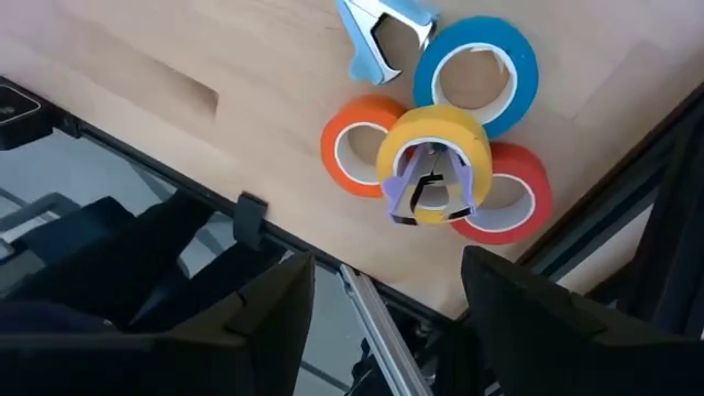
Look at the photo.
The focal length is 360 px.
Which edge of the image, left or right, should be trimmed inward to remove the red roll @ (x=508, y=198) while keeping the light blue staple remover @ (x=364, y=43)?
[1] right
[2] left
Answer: [1]
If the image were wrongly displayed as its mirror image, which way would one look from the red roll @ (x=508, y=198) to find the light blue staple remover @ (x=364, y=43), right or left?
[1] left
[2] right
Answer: [2]
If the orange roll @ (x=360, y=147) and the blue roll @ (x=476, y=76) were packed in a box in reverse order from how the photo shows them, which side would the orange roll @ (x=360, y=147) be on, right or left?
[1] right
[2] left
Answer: [1]
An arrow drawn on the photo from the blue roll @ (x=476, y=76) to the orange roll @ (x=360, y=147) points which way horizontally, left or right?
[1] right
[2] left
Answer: [2]
